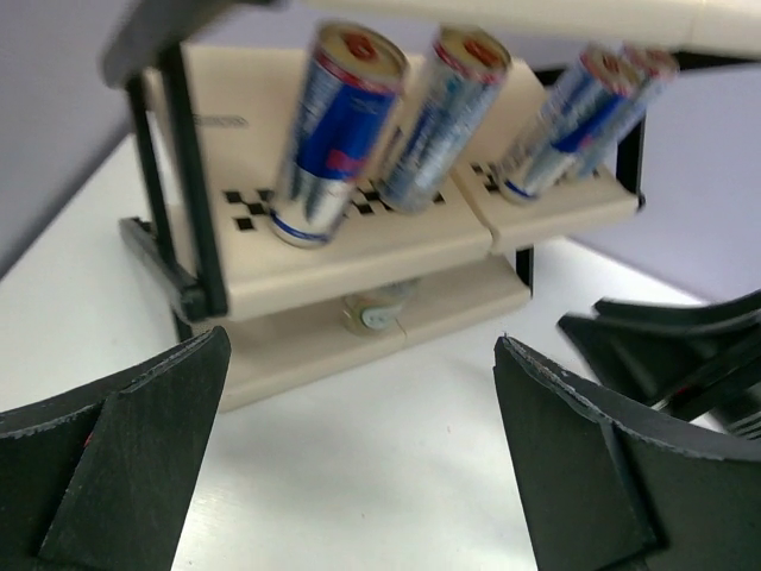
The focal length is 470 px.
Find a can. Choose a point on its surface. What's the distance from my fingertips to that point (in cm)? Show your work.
Where the fingertips would meet: pixel (360, 343), depth: about 14.9 cm
Can: pixel (354, 68), depth: about 21.5 cm
Ahead = object depth - fingertip depth = 21.5 - 14.9 = 6.6 cm
Right of the fingertips: about -0.5 cm
Down from the fingertips: about -12.0 cm
Straight-line distance = sqrt(ahead^2 + right^2 + down^2) = sqrt(6.6^2 + (-0.5)^2 + (-12.0)^2) = 13.7 cm
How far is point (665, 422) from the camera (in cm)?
8.1
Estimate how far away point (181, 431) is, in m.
0.115
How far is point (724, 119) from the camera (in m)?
0.630
